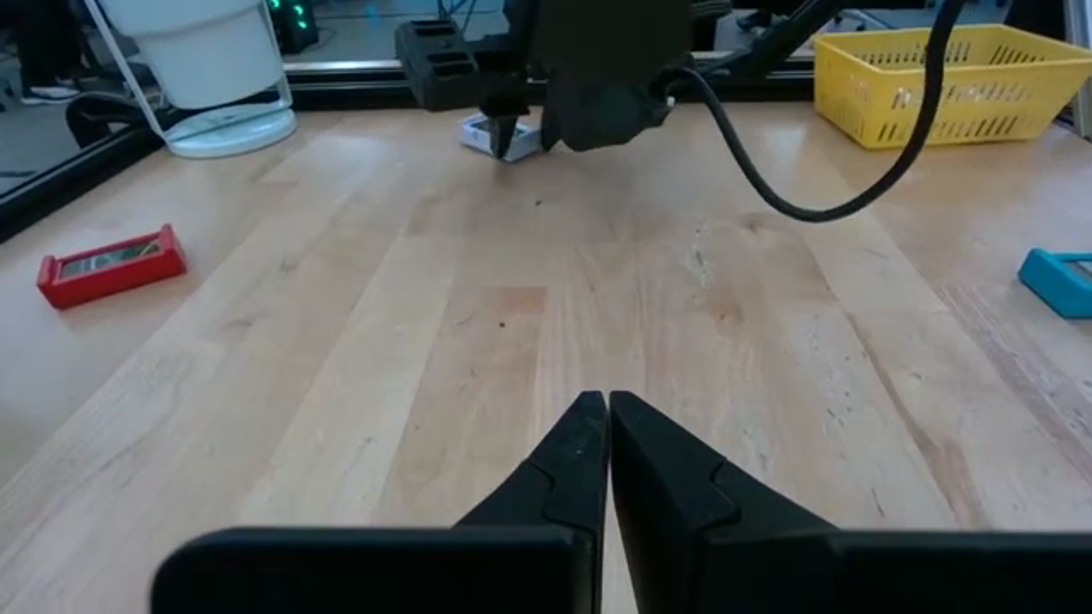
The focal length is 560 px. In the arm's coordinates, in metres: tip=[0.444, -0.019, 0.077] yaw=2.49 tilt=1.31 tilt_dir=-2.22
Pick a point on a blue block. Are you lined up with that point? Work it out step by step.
Blue block: at (1051, 273)
Spot straight below the gripper: (597, 613)
Error right in the image ≈ 0.214 m
Error up in the image ≈ 0.133 m
Image right, in the arm's axes = (cos(yaw), sin(yaw)) = (cos(2.49), sin(2.49)) = (-0.795, 0.606)
Image up, in the arm's axes = (-sin(yaw), cos(yaw)) = (-0.606, -0.795)
Move = error right × image right + error up × image up = 0.214 × (-0.795, 0.606) + 0.133 × (-0.606, -0.795) = (-0.251, 0.024) m
New position = tip + move = (0.444, -0.019) + (-0.251, 0.024) = (0.193, 0.005) m
Length of the move = √((-0.251)² + 0.024²) = 0.252 m
Lined up (within 0.02 m)? 0.252 ≥ 0.02, so no
